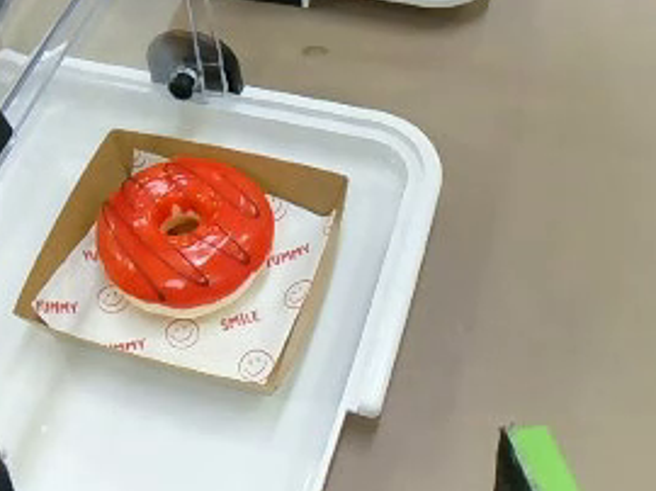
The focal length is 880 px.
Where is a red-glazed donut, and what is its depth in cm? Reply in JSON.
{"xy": [183, 232], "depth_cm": 45.9}
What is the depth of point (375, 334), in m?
0.419
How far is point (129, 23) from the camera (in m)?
0.599
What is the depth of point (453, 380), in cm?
42.9
